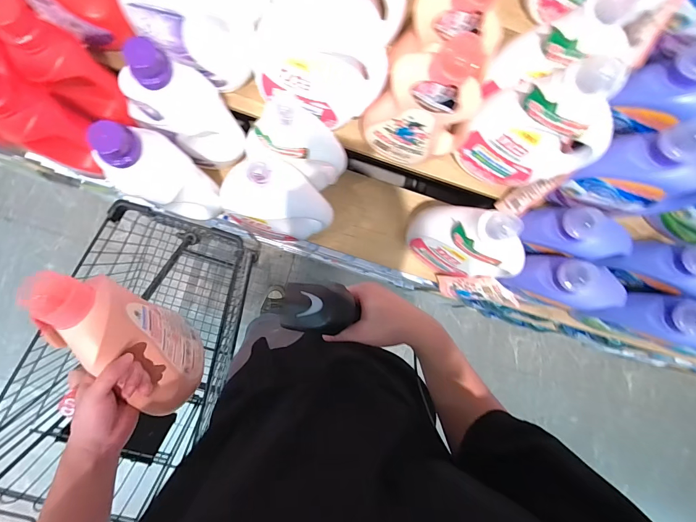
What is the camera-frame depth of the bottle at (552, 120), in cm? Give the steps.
Opposite edges: (454, 152), (625, 82)
Real span across the view ≈ 31.0 cm
Span in the image = √((625 − 454)² + (152 − 82)²) = 185 px
Focal length ≈ 350 px
Depth = focal length × real span ÷ span in the image = 350 × 31.0 ÷ 185 = 58.6 cm
